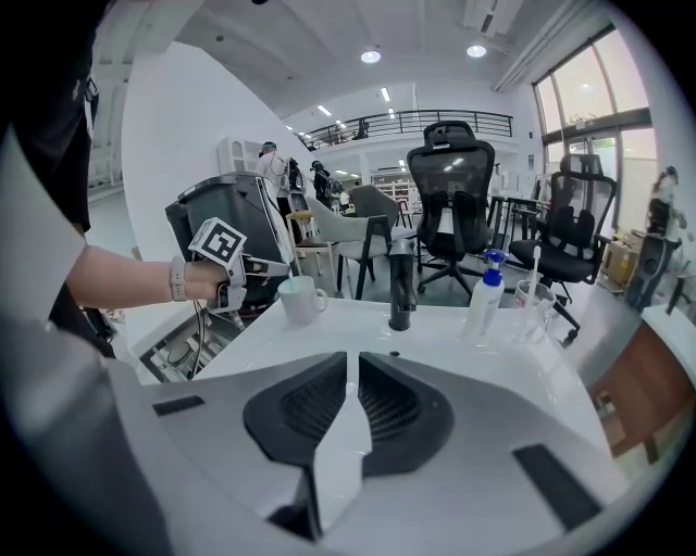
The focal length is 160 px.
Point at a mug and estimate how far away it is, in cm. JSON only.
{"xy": [297, 301], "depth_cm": 33.0}
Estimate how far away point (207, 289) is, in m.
0.238
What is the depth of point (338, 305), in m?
0.405
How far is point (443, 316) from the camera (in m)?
0.320
